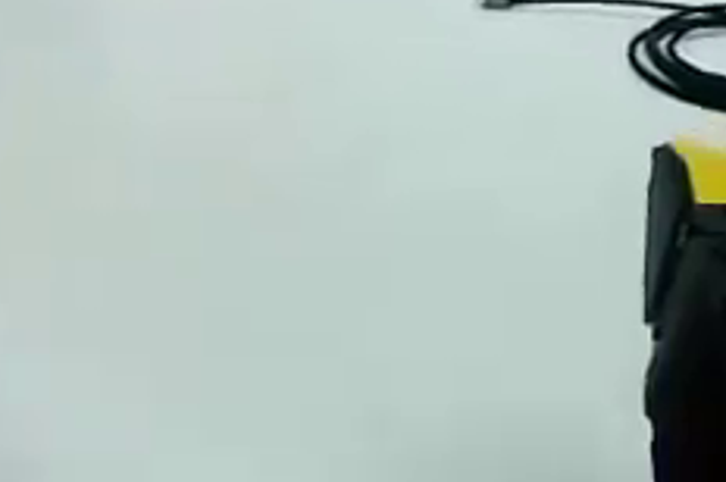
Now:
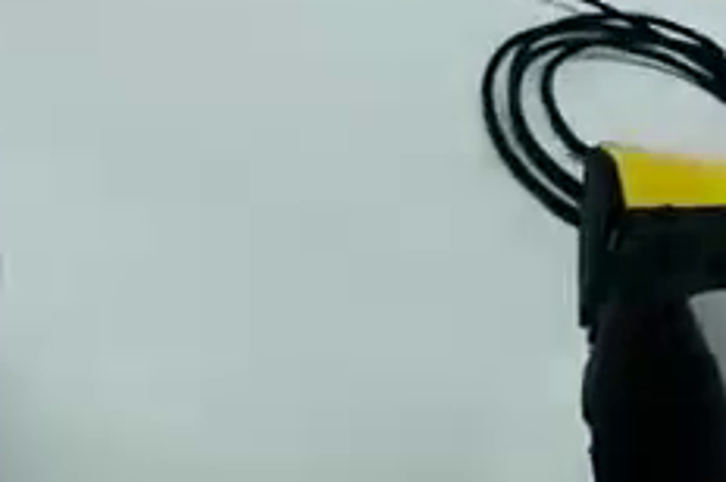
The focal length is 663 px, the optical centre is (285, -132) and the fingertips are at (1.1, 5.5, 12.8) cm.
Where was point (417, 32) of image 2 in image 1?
[555, 69]
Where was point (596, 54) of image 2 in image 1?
[697, 33]
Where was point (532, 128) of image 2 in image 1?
[680, 77]
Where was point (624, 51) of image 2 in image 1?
[716, 28]
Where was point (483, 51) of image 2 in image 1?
[618, 57]
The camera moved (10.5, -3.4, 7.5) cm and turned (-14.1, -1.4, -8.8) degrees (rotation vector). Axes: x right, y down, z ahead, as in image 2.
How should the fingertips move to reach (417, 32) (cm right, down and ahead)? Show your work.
Match in image 1: (555, 69)
Lens distortion: too large to triangulate
Estimated depth: about 29.3 cm
Right of the camera: about 6.1 cm
Down from the camera: about 7.6 cm
Offset = (right, down, depth) - fingertips = (6.1, 7.6, 29.3) - (1.1, 5.5, 12.8) = (5.0, 2.1, 16.5) cm
Between the fingers? no
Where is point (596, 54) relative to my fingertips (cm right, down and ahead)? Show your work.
Match in image 1: (697, 33)
Lens distortion: too large to triangulate
Estimated depth: about 28.3 cm
Right of the camera: about 14.8 cm
Down from the camera: about 8.9 cm
Offset = (right, down, depth) - fingertips = (14.8, 8.9, 28.3) - (1.1, 5.5, 12.8) = (13.7, 3.4, 15.5) cm
Between the fingers? no
